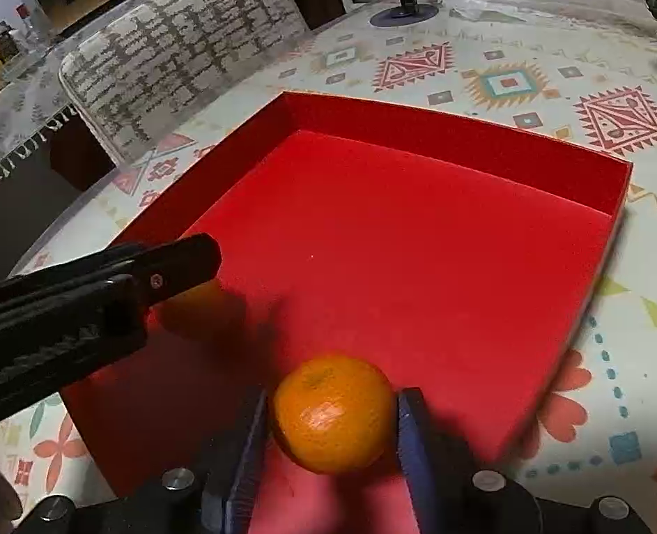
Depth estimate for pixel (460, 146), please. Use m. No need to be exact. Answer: 0.22
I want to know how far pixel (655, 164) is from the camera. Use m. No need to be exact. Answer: 0.19
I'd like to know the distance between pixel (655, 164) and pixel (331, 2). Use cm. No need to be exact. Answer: 156
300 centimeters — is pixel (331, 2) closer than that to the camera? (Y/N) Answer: Y
